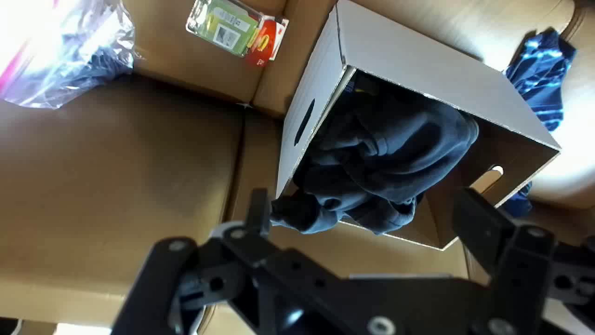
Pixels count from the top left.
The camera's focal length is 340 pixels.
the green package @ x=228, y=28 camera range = 0.65 m
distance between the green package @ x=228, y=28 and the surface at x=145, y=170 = 0.31 m
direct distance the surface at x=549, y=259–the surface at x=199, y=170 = 0.63 m
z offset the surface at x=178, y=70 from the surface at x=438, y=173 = 0.22 m
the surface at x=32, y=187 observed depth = 0.54 m
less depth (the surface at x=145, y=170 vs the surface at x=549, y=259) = the surface at x=549, y=259
